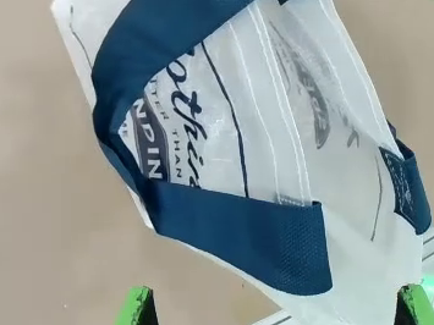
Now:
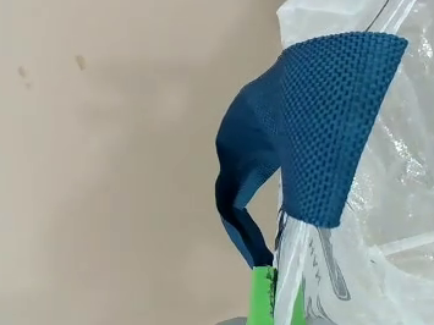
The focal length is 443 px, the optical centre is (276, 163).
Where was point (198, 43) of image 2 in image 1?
[9, 53]
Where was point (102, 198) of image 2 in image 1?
out of view
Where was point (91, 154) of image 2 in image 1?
out of view
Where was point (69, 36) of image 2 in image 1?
out of view
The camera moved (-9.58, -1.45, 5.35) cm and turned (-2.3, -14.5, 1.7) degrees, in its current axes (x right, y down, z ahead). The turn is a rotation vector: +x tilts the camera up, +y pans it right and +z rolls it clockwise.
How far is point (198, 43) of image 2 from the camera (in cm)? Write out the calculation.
Match in image 1: (9, 53)
Lens distortion: too large to triangulate
Depth ≈ 35.9 cm
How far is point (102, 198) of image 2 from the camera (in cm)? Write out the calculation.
Match in image 1: out of view, so can't triangulate
Depth ≈ 36.6 cm
